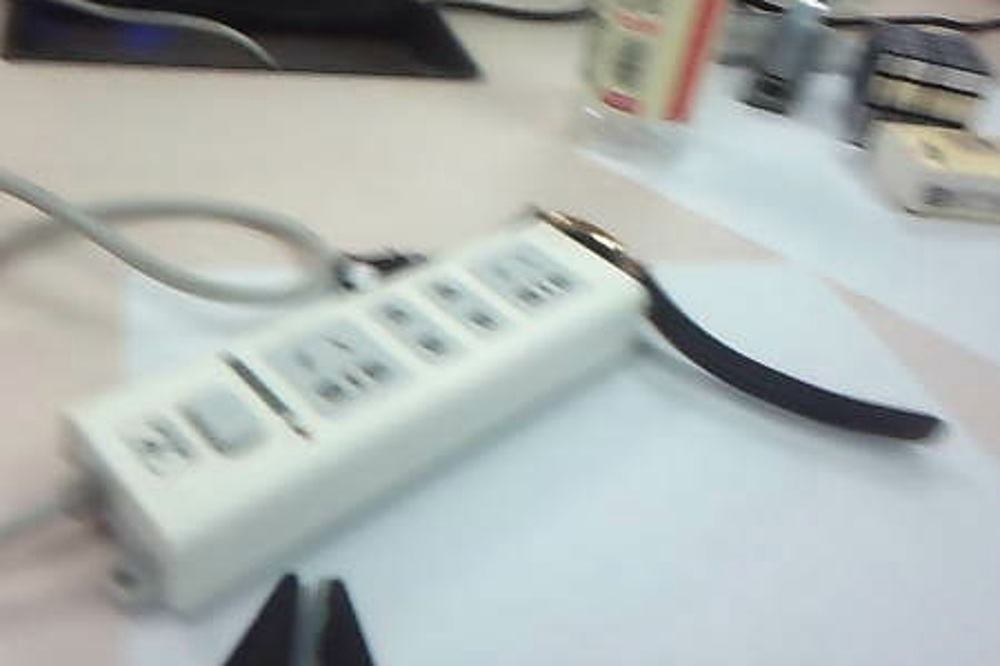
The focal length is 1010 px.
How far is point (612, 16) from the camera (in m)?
0.503
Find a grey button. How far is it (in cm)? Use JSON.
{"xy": [221, 416], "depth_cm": 27.4}
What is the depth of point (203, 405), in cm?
27.6
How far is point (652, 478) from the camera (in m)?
0.329
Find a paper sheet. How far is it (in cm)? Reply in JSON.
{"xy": [670, 549], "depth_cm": 30.4}
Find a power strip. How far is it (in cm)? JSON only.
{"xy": [225, 460], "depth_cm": 26.3}
